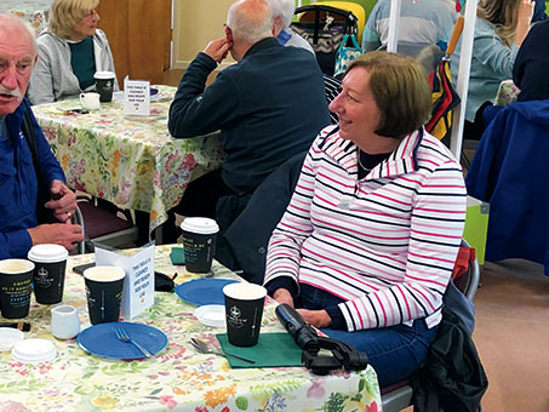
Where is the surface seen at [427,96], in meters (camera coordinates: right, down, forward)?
(0.35, -0.25, 2.21)

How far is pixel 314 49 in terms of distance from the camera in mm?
5638

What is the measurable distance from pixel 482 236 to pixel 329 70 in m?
2.00

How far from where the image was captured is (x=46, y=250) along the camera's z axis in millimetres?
1862

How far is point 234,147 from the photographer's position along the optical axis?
340 centimetres

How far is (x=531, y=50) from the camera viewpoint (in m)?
4.31

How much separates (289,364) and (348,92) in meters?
0.79

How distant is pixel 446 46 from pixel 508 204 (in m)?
0.82

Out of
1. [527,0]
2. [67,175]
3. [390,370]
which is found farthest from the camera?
[527,0]

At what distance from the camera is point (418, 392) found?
222 centimetres

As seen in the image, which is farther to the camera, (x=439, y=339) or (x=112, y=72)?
(x=112, y=72)

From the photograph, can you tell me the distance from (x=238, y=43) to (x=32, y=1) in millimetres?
4381

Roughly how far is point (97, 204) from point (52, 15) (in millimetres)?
841

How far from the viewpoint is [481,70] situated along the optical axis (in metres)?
5.25

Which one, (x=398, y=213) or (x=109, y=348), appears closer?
(x=109, y=348)

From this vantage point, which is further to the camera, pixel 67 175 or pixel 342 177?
pixel 67 175

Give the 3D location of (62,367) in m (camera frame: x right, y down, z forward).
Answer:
(-0.37, 0.28, 1.62)

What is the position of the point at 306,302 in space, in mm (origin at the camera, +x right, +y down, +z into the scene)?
(76, 235, 2301)

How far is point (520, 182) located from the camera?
162 inches

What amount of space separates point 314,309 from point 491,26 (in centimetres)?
333

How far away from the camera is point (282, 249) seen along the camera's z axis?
2370 millimetres

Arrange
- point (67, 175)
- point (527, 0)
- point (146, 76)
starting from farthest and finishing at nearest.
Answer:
point (146, 76) → point (527, 0) → point (67, 175)

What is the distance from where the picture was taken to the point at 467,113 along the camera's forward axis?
5481 millimetres
